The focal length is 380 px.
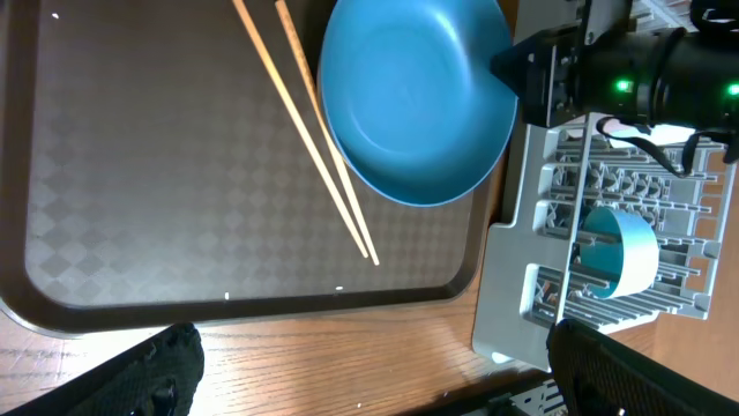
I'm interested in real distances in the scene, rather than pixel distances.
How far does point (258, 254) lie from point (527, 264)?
28.1 centimetres

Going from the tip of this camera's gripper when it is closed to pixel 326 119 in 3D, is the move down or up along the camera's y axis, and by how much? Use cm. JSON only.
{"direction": "up", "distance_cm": 10.4}

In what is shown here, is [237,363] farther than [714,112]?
Yes

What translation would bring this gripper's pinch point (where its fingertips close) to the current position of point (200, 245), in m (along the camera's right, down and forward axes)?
(-0.128, -0.006, 0.185)

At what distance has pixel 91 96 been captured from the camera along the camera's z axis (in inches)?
9.17

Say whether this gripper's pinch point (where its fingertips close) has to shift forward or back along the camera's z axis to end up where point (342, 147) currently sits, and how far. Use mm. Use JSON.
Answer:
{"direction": "forward", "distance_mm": 202}

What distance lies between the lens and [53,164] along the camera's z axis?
227mm

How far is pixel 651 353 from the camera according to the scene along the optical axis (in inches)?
31.12

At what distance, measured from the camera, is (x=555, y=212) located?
398mm

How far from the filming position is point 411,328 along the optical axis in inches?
16.09

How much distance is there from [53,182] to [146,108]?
71mm

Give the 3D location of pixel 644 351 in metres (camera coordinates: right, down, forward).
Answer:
(0.560, 0.293, 0.763)

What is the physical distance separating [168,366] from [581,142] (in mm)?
400

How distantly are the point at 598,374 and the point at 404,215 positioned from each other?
0.309 metres

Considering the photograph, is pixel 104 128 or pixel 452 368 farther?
pixel 452 368

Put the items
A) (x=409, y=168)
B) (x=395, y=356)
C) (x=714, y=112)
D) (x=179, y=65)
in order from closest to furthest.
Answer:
(x=714, y=112), (x=179, y=65), (x=409, y=168), (x=395, y=356)

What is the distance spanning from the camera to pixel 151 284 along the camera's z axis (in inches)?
10.47

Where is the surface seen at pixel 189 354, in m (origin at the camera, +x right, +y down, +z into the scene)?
(-0.046, 0.036, 0.093)

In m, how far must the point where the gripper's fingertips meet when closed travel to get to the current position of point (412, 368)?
0.356

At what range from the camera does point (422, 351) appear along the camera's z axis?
0.422 m

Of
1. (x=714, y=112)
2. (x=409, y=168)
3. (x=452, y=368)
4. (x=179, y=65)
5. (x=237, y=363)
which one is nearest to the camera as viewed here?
(x=714, y=112)

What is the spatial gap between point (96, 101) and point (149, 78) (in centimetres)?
3.5

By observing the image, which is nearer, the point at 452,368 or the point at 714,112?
the point at 714,112

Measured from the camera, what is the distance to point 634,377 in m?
0.066

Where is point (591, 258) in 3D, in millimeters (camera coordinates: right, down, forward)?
(284, 64, 483)

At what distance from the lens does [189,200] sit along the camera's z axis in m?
0.272

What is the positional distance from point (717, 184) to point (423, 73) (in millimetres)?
621
